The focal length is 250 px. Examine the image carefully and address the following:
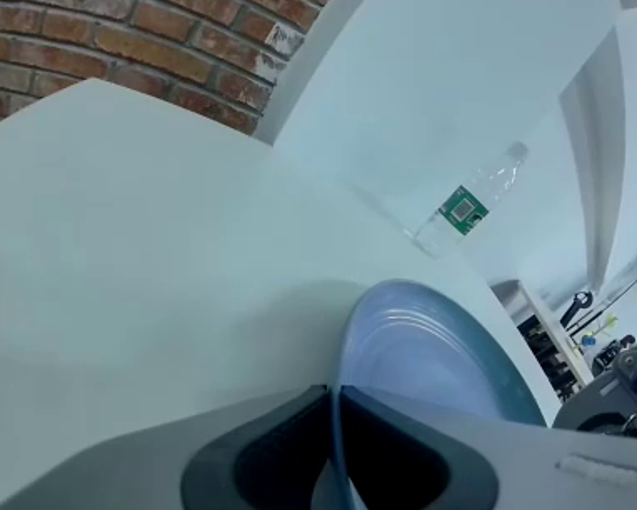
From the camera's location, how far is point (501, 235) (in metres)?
0.98

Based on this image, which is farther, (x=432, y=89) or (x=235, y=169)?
(x=432, y=89)

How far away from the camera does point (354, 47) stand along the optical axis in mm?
271

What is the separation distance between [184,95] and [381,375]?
548 mm

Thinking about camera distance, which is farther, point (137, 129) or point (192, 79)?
point (192, 79)

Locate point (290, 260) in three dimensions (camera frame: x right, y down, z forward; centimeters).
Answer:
(-2.1, 0.4, 19.1)

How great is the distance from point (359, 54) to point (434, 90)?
0.433 feet

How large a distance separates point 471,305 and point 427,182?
0.24 metres

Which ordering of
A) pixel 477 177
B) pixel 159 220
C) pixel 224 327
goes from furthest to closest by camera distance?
pixel 477 177 → pixel 159 220 → pixel 224 327

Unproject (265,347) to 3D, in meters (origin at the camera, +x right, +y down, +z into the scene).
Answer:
(-0.028, 0.048, 0.126)

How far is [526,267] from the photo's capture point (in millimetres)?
1280

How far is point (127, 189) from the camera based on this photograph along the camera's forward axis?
144 millimetres

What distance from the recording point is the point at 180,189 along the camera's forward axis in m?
0.18

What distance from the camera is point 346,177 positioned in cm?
40.8

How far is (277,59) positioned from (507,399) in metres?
0.61

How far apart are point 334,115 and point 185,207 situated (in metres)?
0.26

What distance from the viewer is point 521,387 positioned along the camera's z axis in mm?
183

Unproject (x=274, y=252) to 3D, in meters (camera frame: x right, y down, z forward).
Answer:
(-0.033, -0.002, 0.187)

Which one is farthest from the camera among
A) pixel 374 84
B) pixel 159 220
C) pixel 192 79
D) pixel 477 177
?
pixel 192 79

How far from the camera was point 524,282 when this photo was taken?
142.1 cm

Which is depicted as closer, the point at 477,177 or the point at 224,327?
the point at 224,327

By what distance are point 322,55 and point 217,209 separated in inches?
10.12

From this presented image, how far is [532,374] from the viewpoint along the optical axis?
340 millimetres
